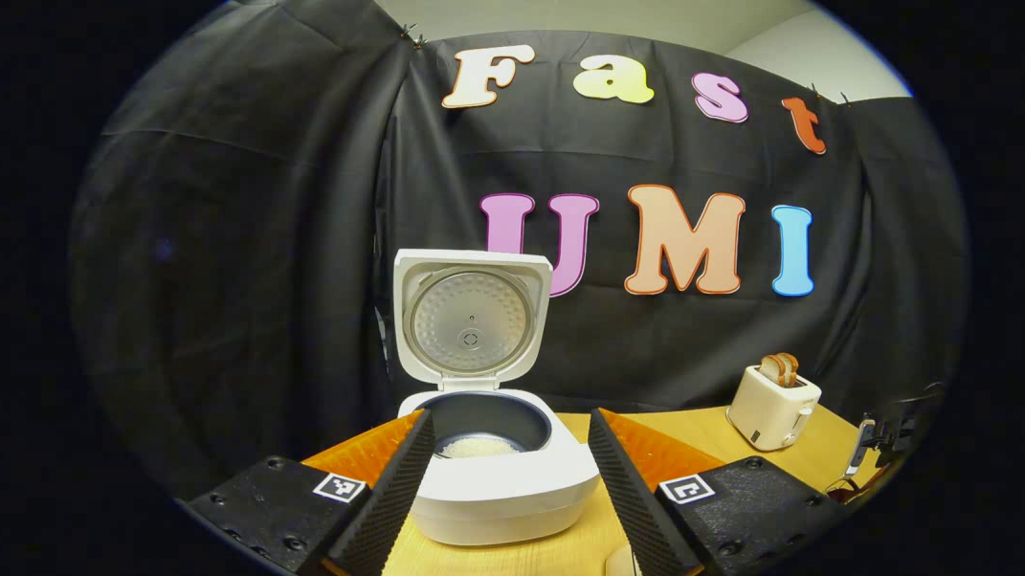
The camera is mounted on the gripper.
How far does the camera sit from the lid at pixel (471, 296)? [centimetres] Roughly 44.5 centimetres.
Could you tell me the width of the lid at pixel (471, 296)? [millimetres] That'd be about 228 millimetres.
